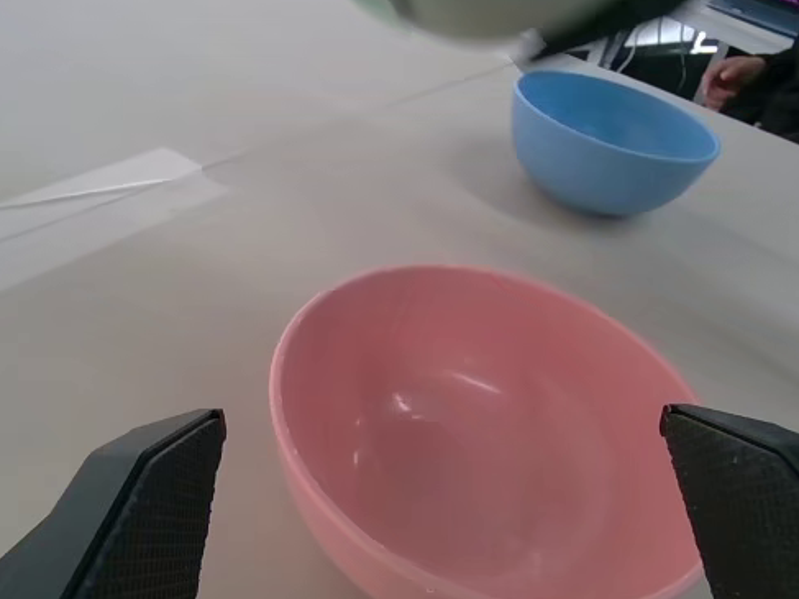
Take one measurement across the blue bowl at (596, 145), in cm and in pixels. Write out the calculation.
True span ~ 11.1 cm
Opposite edges: (513, 125), (700, 171)
Apparent span = sqrt((700 - 513)**2 + (171 - 125)**2) = 193 px
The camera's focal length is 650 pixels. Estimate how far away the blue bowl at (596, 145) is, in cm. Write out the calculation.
Depth = focal length * true span / apparent span = 650 * 11.1 / 193 = 37.4 cm
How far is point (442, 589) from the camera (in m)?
0.135
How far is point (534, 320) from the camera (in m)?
0.239
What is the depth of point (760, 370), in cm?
33.1
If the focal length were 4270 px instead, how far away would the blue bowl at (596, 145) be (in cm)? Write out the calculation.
Depth = focal length * true span / apparent span = 4270 * 11.1 / 193 = 245.6 cm
